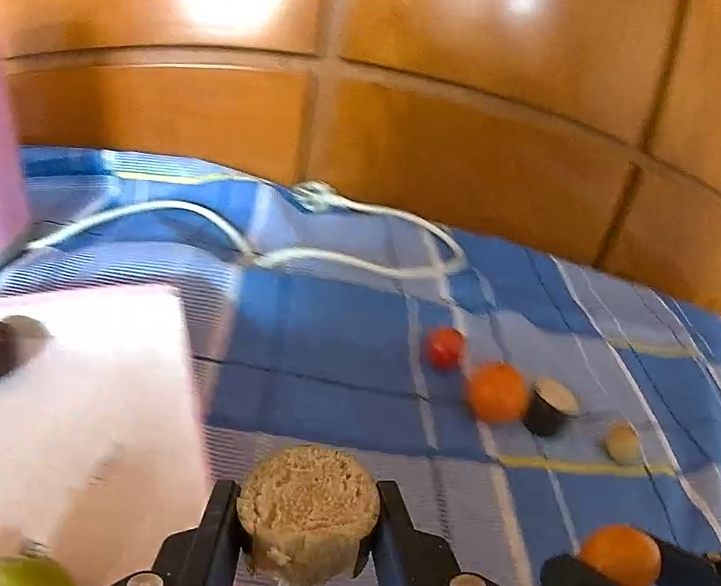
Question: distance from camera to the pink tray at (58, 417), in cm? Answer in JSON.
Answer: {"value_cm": 20.5}

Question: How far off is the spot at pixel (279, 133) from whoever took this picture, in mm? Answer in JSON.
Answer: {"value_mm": 471}

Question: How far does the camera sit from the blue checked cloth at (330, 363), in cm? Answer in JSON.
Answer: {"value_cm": 29.9}

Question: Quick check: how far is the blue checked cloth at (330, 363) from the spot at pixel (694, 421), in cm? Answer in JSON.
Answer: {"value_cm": 32.8}

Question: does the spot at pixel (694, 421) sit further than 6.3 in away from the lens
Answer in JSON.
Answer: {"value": true}

